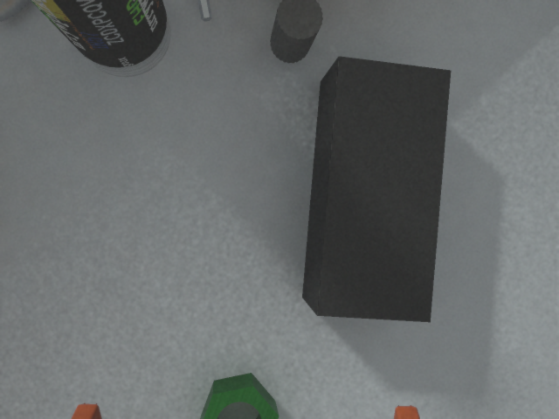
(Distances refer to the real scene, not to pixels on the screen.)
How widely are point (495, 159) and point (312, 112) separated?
10.0 centimetres

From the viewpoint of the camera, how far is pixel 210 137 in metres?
0.217

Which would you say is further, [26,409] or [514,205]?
[514,205]

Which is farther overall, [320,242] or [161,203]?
[161,203]

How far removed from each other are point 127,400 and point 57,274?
68mm

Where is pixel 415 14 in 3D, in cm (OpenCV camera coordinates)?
(6.9, -10.0, 22.9)

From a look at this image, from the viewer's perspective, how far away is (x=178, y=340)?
216mm

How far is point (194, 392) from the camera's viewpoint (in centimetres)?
21.7

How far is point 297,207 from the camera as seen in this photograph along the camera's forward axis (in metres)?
0.222

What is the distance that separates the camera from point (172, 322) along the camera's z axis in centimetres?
21.5

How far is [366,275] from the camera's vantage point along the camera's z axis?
0.187 meters

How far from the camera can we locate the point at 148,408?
8.44 inches

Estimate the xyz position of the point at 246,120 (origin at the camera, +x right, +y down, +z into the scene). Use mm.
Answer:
(-16, -43, 219)

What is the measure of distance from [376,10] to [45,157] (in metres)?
0.177

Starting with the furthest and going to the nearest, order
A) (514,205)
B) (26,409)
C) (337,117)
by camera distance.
1. (514,205)
2. (26,409)
3. (337,117)

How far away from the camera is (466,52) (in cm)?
23.2

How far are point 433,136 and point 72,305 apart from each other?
0.592 feet
